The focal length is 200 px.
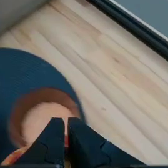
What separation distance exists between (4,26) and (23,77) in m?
0.130

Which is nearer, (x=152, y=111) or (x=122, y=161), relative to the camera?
(x=122, y=161)

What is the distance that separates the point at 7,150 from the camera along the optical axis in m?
0.326

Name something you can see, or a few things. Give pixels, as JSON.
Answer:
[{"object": "red fruit", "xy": [14, 157]}]

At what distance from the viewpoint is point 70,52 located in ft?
1.367

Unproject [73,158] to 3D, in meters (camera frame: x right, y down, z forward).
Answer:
(-0.005, 0.032, 0.088)

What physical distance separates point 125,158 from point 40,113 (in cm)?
21.9

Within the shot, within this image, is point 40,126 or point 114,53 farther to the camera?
point 114,53

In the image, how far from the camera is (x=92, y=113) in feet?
1.184

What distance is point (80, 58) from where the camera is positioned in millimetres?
410

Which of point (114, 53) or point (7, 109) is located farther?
point (114, 53)

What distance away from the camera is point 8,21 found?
0.419 m

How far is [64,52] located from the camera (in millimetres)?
417

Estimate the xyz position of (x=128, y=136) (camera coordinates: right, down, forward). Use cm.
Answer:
(7.1, 8.6, 34.6)

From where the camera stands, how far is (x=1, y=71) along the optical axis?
394 mm

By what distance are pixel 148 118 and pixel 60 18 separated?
0.277m

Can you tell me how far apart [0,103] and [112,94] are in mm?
207

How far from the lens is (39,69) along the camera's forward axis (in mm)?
397
